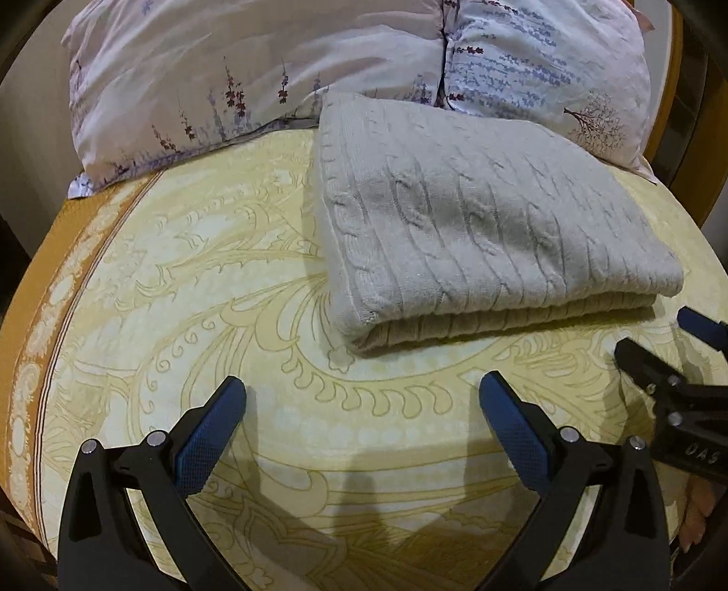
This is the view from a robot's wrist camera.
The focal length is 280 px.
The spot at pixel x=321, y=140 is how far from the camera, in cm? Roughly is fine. Roughly 16cm from the viewpoint.
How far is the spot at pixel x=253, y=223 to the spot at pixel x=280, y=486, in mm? 155mm
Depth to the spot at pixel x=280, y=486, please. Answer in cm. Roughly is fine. That's 9cm.
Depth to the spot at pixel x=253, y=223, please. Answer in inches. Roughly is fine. It's about 7in away.
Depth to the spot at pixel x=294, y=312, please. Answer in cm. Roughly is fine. About 13cm.
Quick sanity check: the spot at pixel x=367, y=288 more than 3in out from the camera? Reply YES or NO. YES
